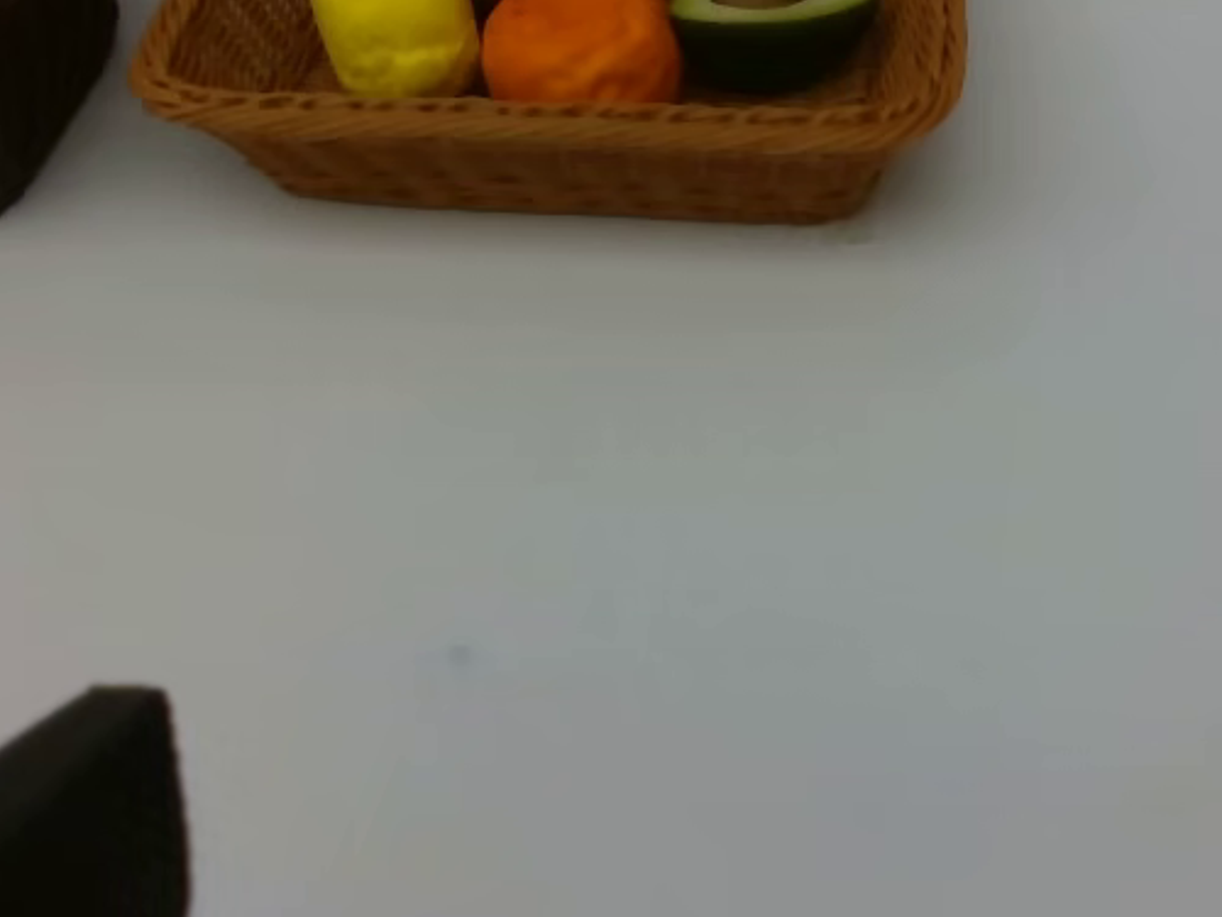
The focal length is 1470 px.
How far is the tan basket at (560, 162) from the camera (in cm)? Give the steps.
Physical span ≈ 29.6 cm
Opposite edges: (153, 17), (967, 34)
Span in the image = √((967 − 153)² + (34 − 17)²) = 814 px
Distance from the camera = focal length × physical span / span in the image = 1470 × 29.6 / 814 = 53.5 cm
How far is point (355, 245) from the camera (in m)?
0.566
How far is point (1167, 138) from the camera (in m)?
0.590
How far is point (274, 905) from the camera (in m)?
0.391
